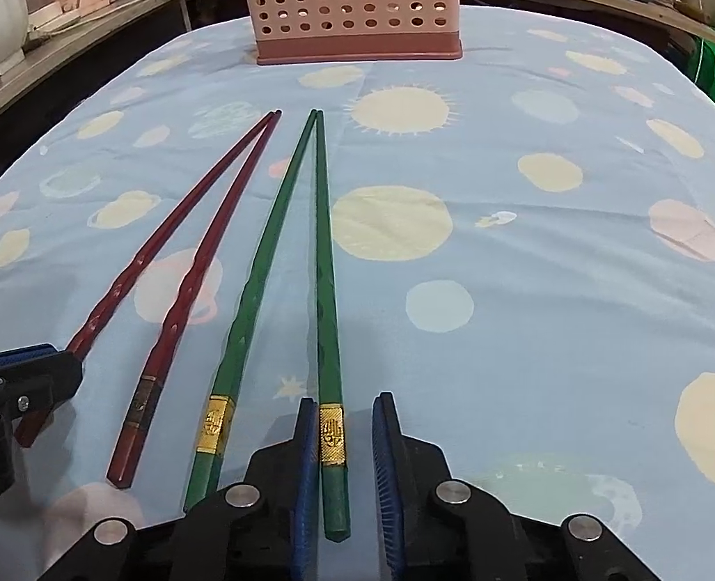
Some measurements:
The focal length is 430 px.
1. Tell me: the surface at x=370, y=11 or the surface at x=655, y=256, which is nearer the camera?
surface at x=655, y=256
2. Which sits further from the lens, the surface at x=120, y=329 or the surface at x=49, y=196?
surface at x=49, y=196
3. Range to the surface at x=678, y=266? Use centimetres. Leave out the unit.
15.6
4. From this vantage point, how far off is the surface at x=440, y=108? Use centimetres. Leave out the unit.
25.6
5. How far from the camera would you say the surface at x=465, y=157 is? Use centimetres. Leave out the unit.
21.6
